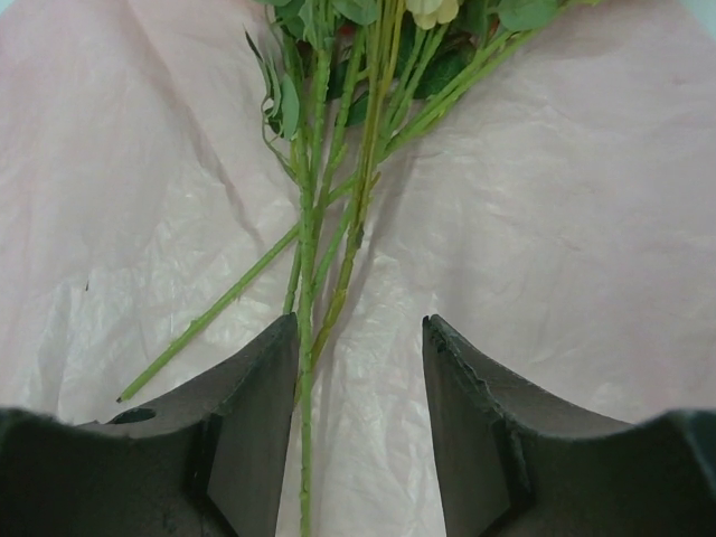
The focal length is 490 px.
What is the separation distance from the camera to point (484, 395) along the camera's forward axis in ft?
0.27

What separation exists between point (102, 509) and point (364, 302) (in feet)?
0.73

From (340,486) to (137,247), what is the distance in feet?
0.59

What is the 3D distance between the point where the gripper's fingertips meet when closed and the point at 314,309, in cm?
12.0

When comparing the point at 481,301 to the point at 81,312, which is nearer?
the point at 481,301

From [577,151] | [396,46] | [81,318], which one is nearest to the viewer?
[396,46]

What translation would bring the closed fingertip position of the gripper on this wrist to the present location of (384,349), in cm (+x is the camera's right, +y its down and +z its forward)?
(1.4, 2.6, 11.0)

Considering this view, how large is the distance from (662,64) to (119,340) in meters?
0.34

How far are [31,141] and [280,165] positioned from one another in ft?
0.54

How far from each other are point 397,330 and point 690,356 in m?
0.14

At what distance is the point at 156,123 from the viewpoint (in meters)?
0.30

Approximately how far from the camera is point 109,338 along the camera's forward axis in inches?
11.15

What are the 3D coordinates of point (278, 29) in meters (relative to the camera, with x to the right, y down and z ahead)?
(-0.041, -0.124, 0.250)

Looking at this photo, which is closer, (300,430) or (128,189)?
(300,430)

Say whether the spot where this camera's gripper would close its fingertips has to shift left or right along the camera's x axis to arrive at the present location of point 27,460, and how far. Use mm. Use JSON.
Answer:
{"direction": "left", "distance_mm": 24}

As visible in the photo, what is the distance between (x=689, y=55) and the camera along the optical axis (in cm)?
26.0

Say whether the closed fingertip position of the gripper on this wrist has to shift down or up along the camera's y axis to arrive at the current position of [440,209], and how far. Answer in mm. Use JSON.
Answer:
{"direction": "up", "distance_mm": 50}

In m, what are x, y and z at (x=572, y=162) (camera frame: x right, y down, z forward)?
(0.117, -0.058, 0.261)

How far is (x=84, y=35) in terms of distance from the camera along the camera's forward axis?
1.032 feet

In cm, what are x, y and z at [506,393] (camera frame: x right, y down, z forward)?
(2.6, 2.2, 8.6)

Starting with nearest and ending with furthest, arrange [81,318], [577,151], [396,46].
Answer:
[396,46] → [577,151] → [81,318]

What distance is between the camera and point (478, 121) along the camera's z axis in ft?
0.90

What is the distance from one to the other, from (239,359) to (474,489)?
0.06 meters

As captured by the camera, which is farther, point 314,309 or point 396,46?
point 314,309

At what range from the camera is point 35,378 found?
285 millimetres

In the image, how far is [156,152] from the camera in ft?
0.97

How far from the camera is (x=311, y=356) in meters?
0.25
